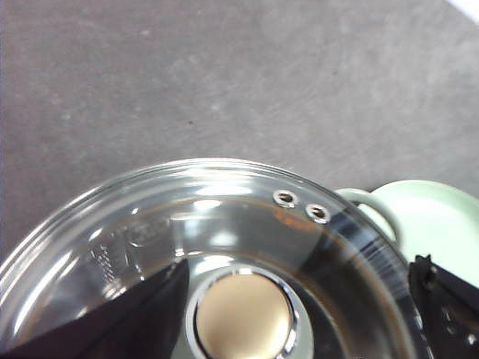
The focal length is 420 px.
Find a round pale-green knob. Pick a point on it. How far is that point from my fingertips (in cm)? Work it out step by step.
Where the fingertips would meet: pixel (300, 270), depth ≈ 13.3 cm
Round pale-green knob: pixel (243, 322), depth ≈ 17.1 cm
Forward = object depth - fingertip depth = 17.1 - 13.3 = 3.8 cm
Right of the fingertips ≈ -2.3 cm
Down from the fingertips ≈ 2.9 cm
Total distance = sqrt(forward^2 + right^2 + down^2) = sqrt(3.8^2 + (-2.3)^2 + 2.9^2) = 5.3 cm
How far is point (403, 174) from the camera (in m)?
0.51
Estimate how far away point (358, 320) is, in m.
0.28
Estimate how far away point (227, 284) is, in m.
0.18
